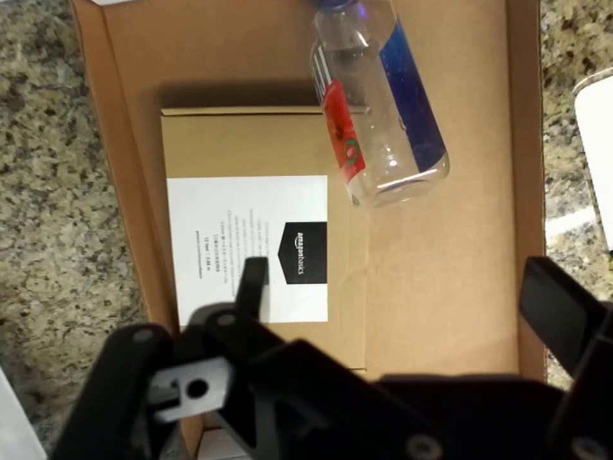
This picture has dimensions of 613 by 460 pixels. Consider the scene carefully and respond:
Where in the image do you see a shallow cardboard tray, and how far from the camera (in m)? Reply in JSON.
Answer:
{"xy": [442, 275], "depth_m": 0.417}

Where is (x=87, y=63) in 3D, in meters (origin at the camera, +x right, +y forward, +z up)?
(-0.156, 0.335, 0.119)

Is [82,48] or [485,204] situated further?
[485,204]

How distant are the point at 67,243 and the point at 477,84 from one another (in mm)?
372

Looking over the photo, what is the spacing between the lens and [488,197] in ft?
1.306

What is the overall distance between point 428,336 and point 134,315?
27.1 cm

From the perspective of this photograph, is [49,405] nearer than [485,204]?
No

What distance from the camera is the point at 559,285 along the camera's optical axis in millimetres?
137

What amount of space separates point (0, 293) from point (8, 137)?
0.141m

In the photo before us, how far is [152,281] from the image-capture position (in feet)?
1.286

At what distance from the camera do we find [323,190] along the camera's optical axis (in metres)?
0.373

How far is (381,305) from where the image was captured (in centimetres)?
42.4

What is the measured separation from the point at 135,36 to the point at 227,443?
36.3 centimetres

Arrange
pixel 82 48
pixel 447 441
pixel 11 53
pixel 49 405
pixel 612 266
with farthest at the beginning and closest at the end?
pixel 49 405 → pixel 612 266 → pixel 11 53 → pixel 82 48 → pixel 447 441

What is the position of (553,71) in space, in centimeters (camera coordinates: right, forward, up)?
(19.9, 37.5, 12.8)

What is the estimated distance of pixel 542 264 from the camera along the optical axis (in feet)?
0.489

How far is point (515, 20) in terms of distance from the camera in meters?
0.354

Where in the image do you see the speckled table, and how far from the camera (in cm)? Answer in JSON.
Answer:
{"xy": [8, 146], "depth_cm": 39.1}

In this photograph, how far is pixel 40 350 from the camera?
1.438ft
